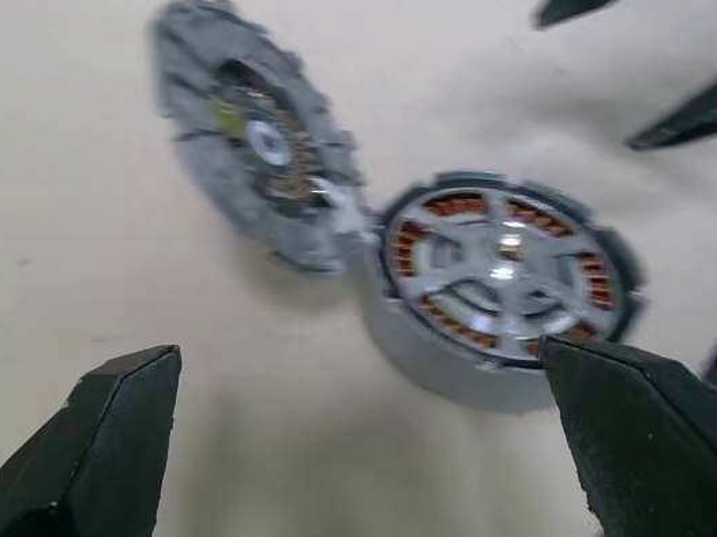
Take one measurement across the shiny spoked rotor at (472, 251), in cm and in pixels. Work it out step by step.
Real span: about 8.3 cm
Edge pixels: (392, 209), (623, 331)
Apparent span = sqrt((623 - 392)^2 + (331 - 209)^2) = 261 px
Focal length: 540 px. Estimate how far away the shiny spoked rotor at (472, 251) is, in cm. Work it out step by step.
Distance = focal length * real span / apparent span = 540 * 8.3 / 261 = 17.2 cm
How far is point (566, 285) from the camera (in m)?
0.17
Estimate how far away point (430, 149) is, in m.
0.25
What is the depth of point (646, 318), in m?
0.20
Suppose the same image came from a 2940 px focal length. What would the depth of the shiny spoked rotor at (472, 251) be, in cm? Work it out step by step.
Distance = focal length * real span / apparent span = 2940 * 8.3 / 261 = 93.5 cm
